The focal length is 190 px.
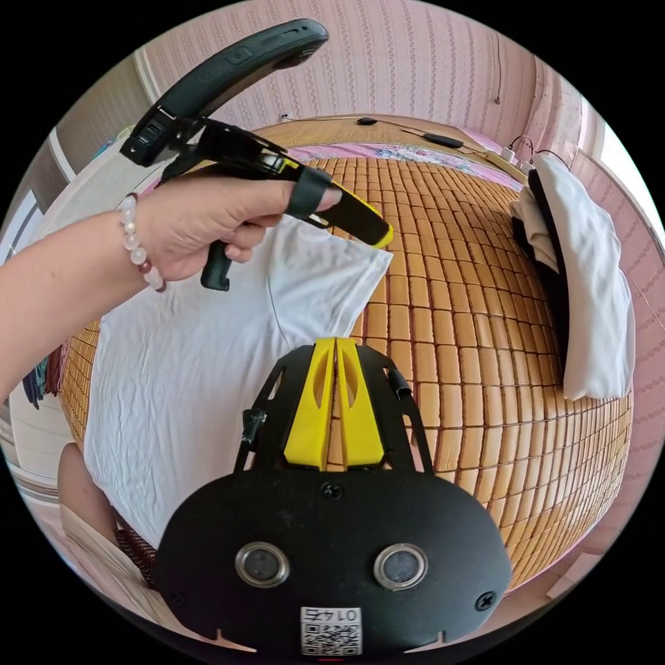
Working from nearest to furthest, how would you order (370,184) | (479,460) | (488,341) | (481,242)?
(479,460), (488,341), (481,242), (370,184)

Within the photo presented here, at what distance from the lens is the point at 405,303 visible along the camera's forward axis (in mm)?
194

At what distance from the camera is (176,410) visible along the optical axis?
0.571 feet

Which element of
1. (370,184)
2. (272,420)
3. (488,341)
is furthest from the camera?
(370,184)

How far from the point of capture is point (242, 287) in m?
0.226

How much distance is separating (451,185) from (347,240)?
0.302 m

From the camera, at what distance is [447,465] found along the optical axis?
0.131 metres

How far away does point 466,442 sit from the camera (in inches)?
5.31

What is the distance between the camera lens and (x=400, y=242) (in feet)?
0.748

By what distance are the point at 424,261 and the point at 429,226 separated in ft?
0.251

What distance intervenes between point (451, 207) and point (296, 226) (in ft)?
0.876

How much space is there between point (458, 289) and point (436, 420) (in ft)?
0.482

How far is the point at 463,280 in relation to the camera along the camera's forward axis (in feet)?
0.654

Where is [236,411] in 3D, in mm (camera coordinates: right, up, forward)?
(-95, -72, 169)

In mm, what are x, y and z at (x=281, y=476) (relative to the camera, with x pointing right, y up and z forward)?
(-15, -40, 46)

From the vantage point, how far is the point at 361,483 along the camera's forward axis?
0.148 feet

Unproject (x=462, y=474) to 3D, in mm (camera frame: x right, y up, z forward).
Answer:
(116, -122, 124)

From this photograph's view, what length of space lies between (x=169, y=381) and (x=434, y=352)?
1.009ft

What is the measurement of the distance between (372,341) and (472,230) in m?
0.254

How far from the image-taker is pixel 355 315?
192mm

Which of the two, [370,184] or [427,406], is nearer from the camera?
[427,406]

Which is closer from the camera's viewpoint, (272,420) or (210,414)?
(272,420)

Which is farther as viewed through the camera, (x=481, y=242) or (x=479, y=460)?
(x=481, y=242)
